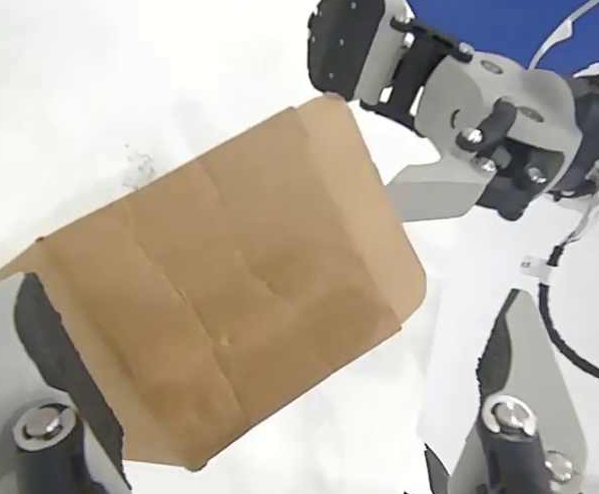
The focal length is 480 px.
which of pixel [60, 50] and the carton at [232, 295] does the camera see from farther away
pixel [60, 50]
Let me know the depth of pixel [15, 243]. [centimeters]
19.5
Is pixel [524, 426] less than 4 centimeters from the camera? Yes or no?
no
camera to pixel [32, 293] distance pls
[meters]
0.096
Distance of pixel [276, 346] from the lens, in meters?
0.142
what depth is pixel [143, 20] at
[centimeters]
27.2
